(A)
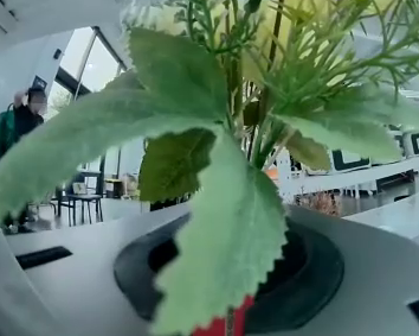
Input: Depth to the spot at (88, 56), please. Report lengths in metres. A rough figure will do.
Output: Around 3.6 m.
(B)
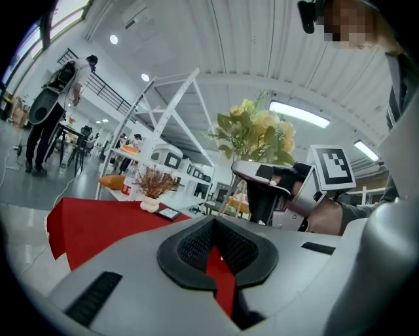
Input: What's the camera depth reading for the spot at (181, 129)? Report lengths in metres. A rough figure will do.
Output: Approximately 0.9 m.
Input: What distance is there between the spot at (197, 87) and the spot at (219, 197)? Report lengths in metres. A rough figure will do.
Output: Straight line: 2.5 m.
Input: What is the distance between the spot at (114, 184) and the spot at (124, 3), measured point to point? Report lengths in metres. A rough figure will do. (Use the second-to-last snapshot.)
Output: Somewhere around 5.0 m.
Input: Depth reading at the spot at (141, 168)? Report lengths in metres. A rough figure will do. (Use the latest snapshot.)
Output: The spot at (141, 168) sits about 0.5 m away.
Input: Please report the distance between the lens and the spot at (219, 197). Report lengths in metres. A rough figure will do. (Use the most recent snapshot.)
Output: Maybe 2.6 m.
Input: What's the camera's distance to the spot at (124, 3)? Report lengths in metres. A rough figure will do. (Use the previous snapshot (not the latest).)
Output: The spot at (124, 3) sits about 1.3 m away.
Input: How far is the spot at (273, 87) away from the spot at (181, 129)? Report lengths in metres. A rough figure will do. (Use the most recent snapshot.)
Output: Somewhere around 1.6 m.
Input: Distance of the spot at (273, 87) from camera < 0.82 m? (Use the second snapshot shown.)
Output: no
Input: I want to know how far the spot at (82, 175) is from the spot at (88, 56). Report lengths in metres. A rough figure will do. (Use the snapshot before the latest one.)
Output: 3.2 m
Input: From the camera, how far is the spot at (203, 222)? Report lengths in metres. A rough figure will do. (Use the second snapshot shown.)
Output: That's 0.1 m.
